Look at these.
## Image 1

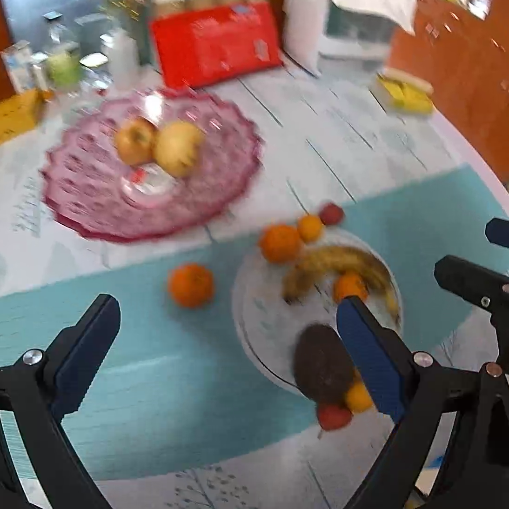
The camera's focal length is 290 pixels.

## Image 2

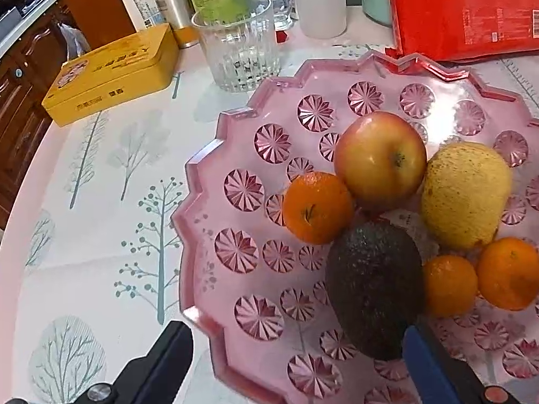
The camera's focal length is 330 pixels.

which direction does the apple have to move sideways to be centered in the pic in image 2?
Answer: Left.
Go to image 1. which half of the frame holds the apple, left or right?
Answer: Left.
